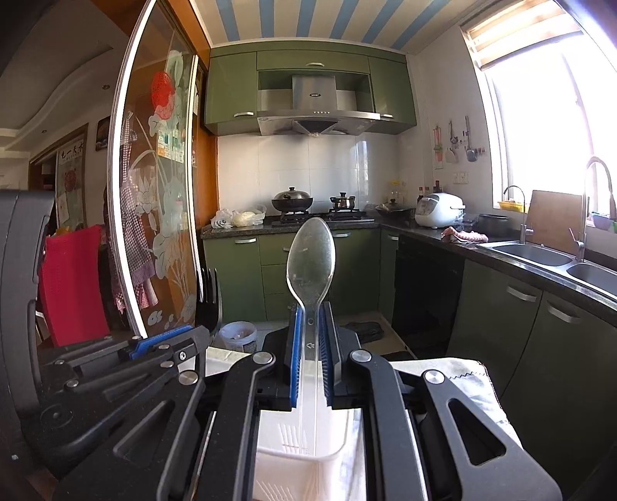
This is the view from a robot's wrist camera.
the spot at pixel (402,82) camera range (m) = 1.56
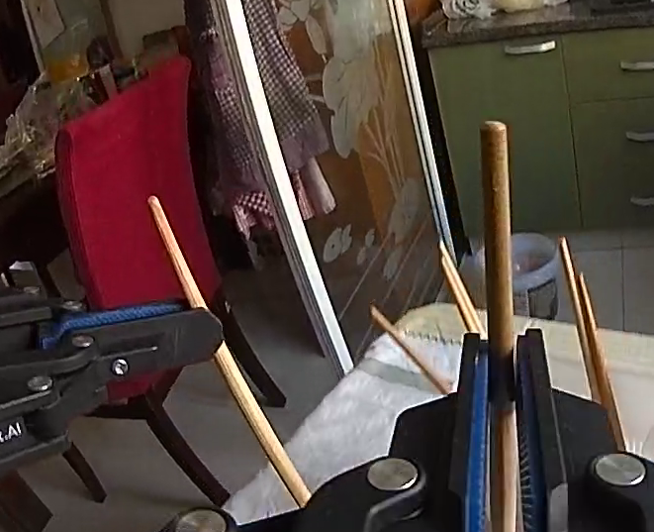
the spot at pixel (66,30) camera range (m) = 3.07
